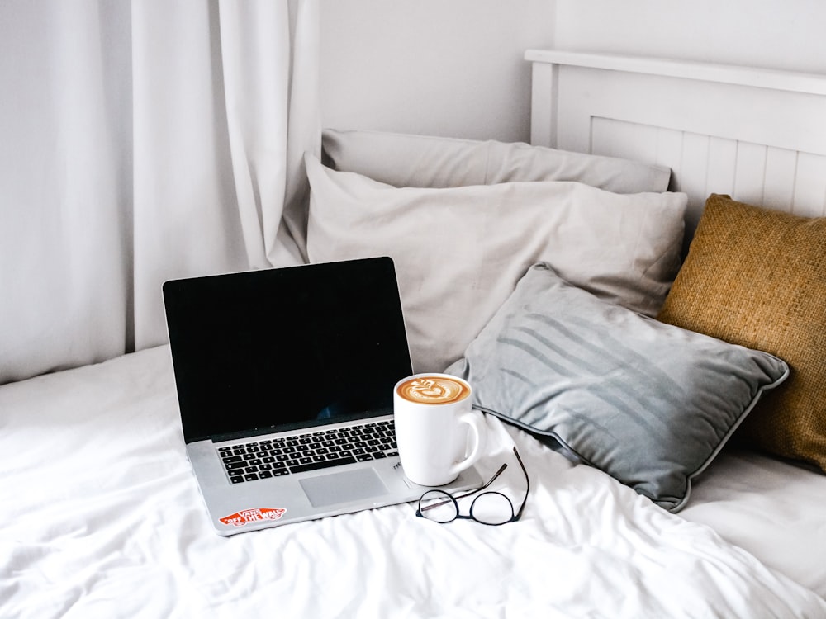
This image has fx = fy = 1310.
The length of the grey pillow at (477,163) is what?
0.58 m
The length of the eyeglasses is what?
0.14 m
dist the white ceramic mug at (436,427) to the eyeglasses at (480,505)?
0.11 m
